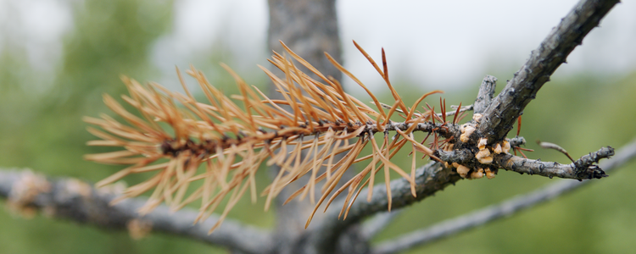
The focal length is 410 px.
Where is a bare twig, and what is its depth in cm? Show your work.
Location: (556, 168)
Opposite edges: (494, 162), (613, 154)
Apparent span = sqrt((613 - 494)**2 + (162 - 154)**2) = 119 px
True span ~ 4.5 cm
Distance from the camera = focal length * true span / apparent span = 410 * 4.5 / 119 = 15.5 cm
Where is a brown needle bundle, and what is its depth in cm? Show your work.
Location: (258, 138)
Opposite edges: (90, 143), (454, 125)
Apparent span = sqrt((454 - 90)**2 + (143 - 125)**2) = 364 px
True span ~ 14.3 cm
Distance from the camera = focal length * true span / apparent span = 410 * 14.3 / 364 = 16.1 cm
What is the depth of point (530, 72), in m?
0.148
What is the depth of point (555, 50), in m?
0.140
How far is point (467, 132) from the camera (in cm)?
17.7
